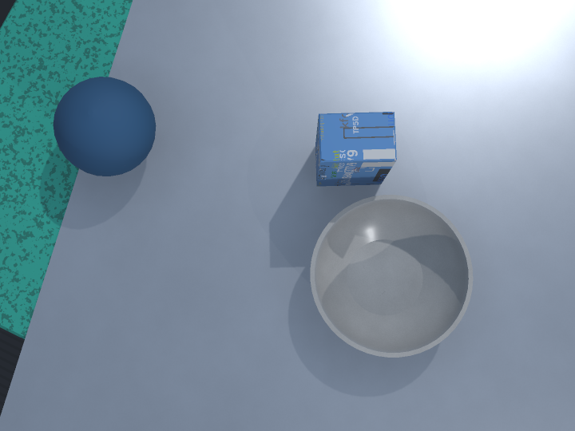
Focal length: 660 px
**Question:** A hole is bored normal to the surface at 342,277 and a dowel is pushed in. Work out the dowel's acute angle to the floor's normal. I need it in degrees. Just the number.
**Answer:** 32

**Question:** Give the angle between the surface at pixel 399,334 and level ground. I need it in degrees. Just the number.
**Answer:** 44

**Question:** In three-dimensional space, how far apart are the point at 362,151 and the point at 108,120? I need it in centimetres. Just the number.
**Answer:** 15.6

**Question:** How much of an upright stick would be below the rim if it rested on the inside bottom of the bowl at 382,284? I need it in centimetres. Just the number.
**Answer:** 3.2

